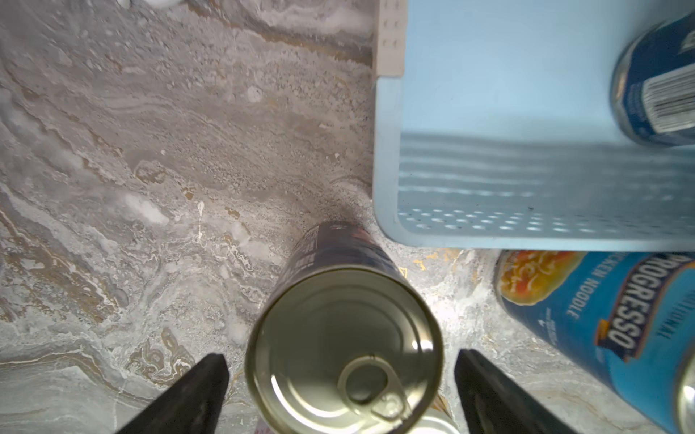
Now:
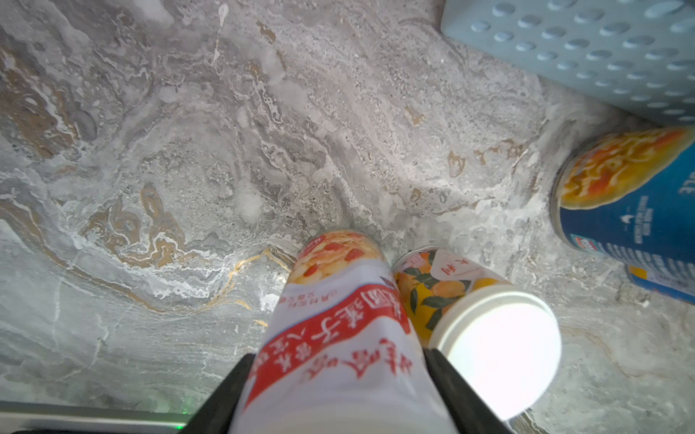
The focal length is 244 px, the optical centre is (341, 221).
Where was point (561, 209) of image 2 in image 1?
[502, 297]
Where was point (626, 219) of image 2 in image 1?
[541, 323]
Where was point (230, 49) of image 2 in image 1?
[209, 229]
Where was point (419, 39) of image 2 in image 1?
[349, 190]
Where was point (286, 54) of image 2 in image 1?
[249, 223]
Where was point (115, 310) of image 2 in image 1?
hidden
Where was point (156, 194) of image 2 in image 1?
[171, 334]
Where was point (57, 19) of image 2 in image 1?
[98, 236]
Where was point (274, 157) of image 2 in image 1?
[251, 294]
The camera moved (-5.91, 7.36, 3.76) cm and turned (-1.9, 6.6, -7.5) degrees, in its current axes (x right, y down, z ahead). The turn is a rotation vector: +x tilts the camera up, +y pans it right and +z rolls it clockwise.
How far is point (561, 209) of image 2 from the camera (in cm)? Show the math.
Match in image 1: (502, 297)
Lens distortion: small
Without the rotation = (502, 297) rotated by (1.9, -6.6, 7.5) degrees = (453, 301)
Disparity in x = 453 - 561 = -108 px
Pixels from centre = 453 - 341 = 112 px
Depth = (focal length × move right - pixels from centre × move ahead) / disparity = (244 × (-5.91) - 112 × 3.76) / (-108) = (-1442.04 - 421.12) / (-108) = -1863.16 / (-108) = 17.3 cm
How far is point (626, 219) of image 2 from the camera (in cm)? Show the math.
Match in image 1: (541, 323)
Lens distortion: small
Without the rotation = (541, 323) rotated by (1.9, -6.6, 7.5) degrees = (483, 327)
Disparity in x = 483 - 626 = -143 px
Pixels from centre = 483 - 341 = 142 px
Depth = (focal length × move right - pixels from centre × move ahead) / disparity = (244 × (-5.91) - 142 × 3.76) / (-143) = (-1442.04 - 533.92) / (-143) = -1975.96 / (-143) = 13.8 cm
